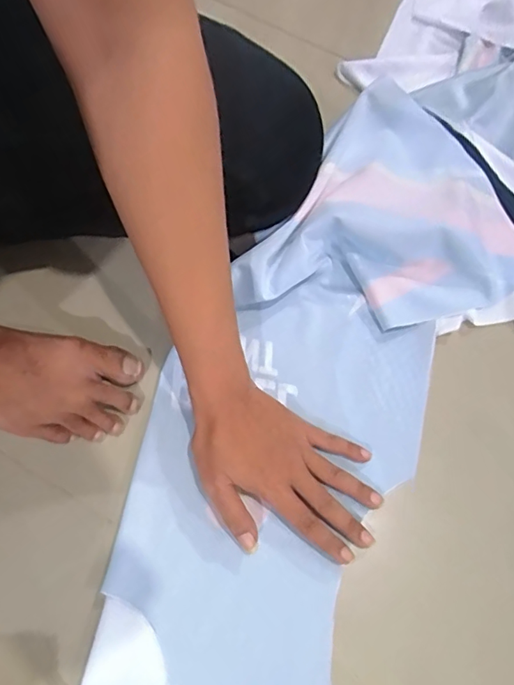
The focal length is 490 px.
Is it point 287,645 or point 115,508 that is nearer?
point 287,645

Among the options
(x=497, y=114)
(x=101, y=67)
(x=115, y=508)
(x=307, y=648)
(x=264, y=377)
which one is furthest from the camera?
(x=497, y=114)

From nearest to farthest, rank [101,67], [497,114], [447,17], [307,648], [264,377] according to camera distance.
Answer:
[101,67]
[307,648]
[264,377]
[497,114]
[447,17]

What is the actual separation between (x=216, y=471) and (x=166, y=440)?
0.240 feet

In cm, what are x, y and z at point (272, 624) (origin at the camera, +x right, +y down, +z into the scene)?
(1.4, 24.6, 39.2)

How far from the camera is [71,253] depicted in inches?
21.50

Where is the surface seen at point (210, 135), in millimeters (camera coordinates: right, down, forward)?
(-30, -131, 342)

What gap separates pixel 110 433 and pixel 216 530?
0.14 metres

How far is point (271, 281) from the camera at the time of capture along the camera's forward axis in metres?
0.50

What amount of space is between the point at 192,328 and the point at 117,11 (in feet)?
0.64

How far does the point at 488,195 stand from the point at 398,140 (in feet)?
0.37

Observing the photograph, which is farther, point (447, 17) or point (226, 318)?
point (447, 17)

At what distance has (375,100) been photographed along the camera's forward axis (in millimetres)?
556

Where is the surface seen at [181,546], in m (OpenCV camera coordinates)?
(-0.069, 0.187, 0.422)

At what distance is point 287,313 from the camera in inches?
20.48

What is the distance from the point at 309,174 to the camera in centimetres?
46.1

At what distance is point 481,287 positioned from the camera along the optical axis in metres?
0.52

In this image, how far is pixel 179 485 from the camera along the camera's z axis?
1.459ft

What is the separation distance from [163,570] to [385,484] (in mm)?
222

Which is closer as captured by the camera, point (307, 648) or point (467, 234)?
point (307, 648)

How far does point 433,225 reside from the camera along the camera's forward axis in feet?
1.62

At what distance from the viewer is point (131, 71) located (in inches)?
11.86

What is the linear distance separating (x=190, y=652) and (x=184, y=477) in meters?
0.15
